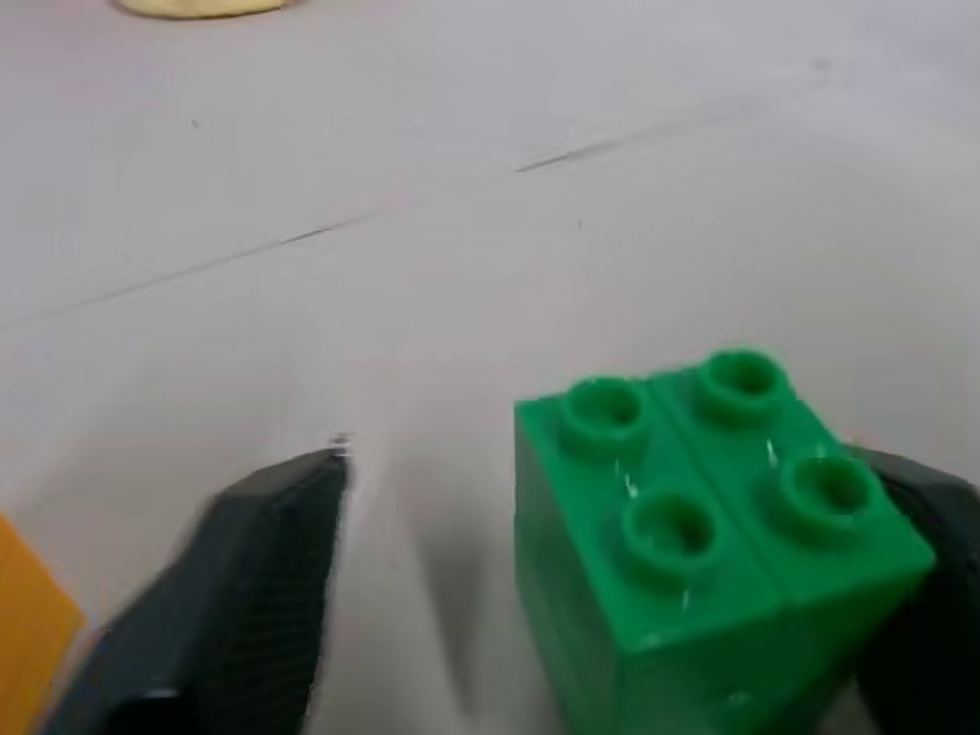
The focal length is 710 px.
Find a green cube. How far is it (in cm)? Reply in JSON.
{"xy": [710, 555], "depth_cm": 6.3}
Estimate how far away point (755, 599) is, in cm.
6.3
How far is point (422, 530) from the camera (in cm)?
11.4
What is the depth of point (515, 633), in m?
0.10
